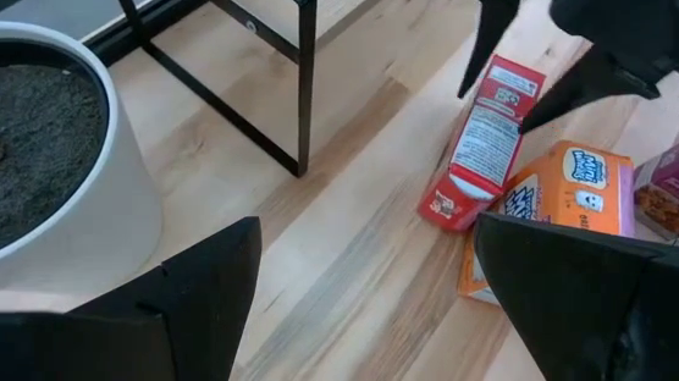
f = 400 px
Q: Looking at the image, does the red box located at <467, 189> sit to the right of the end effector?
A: Yes.
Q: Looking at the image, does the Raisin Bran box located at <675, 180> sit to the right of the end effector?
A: Yes.
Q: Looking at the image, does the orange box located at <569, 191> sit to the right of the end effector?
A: Yes.
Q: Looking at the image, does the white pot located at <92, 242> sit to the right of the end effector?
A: No.
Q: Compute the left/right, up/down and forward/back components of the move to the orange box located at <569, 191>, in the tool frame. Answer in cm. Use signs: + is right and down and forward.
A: (11.2, 2.6, 8.9)
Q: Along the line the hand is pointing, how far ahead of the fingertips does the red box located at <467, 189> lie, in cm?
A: 14.0
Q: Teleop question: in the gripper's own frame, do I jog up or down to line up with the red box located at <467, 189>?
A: down
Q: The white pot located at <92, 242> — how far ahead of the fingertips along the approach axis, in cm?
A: 7.0
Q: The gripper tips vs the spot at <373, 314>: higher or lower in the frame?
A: Higher.
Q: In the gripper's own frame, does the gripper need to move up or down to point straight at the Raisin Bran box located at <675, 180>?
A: down
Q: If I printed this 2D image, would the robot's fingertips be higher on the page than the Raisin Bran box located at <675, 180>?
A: No.
